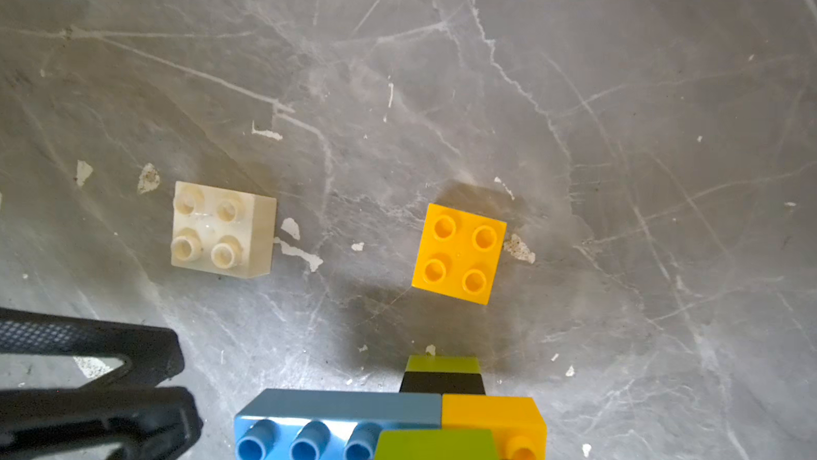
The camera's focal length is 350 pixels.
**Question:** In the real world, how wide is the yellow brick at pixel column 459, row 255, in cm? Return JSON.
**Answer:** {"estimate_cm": 3.1}

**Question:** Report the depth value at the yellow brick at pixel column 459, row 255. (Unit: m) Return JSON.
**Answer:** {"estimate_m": 0.136}

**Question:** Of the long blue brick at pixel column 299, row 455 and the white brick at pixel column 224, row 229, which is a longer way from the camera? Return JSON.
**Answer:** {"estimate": "white brick"}

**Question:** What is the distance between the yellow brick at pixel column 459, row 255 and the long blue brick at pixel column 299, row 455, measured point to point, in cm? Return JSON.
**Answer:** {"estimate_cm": 8.3}

